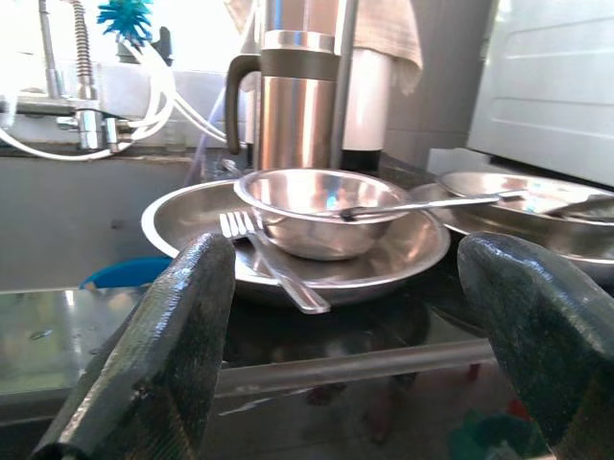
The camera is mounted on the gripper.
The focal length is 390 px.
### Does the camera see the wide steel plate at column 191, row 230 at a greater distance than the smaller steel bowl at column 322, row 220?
Yes.

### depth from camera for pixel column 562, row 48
About 17.6 in.

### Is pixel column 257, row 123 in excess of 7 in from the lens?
Yes.

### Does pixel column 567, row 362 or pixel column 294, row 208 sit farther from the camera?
Pixel column 294, row 208.

